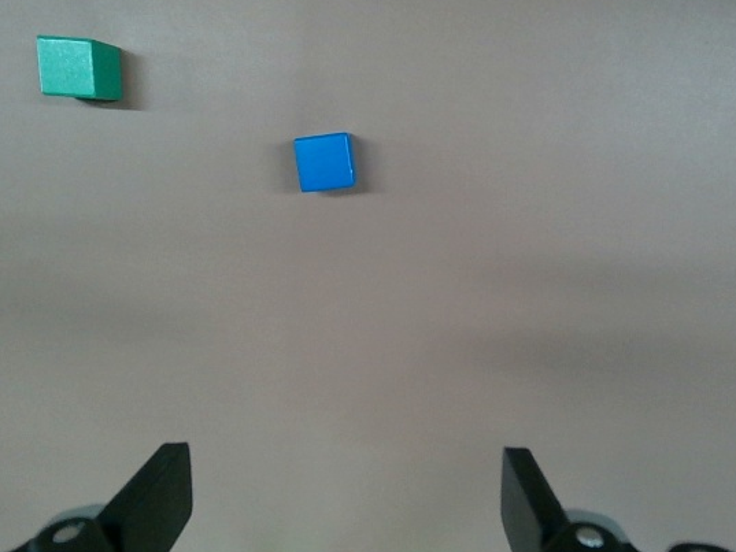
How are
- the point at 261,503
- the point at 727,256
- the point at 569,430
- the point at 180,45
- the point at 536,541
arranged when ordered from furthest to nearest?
the point at 261,503 → the point at 569,430 → the point at 727,256 → the point at 180,45 → the point at 536,541

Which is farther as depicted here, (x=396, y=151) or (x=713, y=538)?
(x=713, y=538)

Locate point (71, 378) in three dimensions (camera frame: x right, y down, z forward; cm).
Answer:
(-33.0, 11.5, 60.3)

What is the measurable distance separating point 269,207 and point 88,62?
20.2cm

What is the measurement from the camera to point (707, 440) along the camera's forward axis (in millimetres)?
597

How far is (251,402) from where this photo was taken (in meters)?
0.603

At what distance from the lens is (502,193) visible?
53.3cm

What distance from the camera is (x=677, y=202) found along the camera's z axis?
20.79 inches

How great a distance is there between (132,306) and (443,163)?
0.362m

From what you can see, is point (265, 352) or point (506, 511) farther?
point (265, 352)

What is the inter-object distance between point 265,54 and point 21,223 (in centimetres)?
31.0

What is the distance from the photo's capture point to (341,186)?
1.613 feet

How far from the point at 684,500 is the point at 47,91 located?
2.639 feet

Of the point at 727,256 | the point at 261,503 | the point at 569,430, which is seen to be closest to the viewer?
the point at 727,256

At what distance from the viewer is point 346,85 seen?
51.1 cm

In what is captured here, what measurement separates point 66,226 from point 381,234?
1.073 ft

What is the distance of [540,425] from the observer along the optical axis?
59.9cm

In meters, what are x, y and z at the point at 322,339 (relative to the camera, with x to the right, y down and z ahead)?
(-0.049, 0.068, 0.580)

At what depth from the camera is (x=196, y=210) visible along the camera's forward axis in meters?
0.548

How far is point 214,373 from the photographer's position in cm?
59.5

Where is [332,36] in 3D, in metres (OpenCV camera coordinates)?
(-0.034, -0.228, 0.500)

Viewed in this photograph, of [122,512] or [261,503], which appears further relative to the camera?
[261,503]

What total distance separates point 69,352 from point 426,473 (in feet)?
1.393
